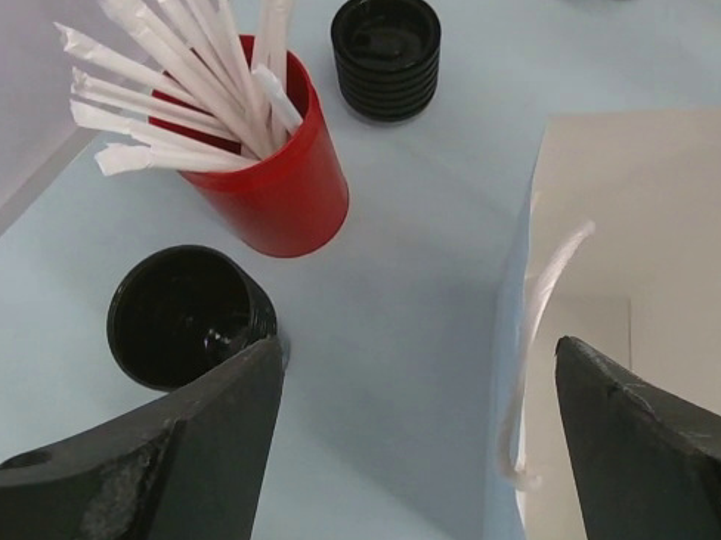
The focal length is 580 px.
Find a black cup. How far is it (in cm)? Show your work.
Pixel: (383, 31)
Opposite edges: (334, 55), (439, 55)
Size in pixels = 439 − 334 = 105 px
Real size ≈ 8.5 cm
Depth = focal length × real size / size in pixels = 580 × 8.5 / 105 = 47.0 cm
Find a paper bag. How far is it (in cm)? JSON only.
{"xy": [689, 282], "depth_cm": 48.0}
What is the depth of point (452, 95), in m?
0.534
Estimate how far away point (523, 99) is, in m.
0.532
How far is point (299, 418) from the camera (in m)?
0.456
